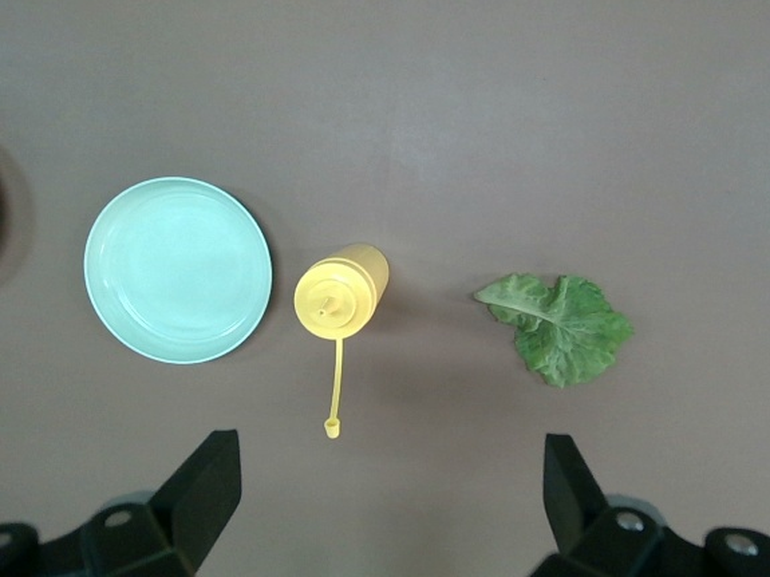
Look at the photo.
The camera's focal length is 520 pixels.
Would cropping away the left half of this picture keep the lettuce at (564, 325) in view? Yes
Suppose the lettuce at (564, 325) gets flicked horizontally so it crosses the whole picture before leaving. Does it go left or right? Left
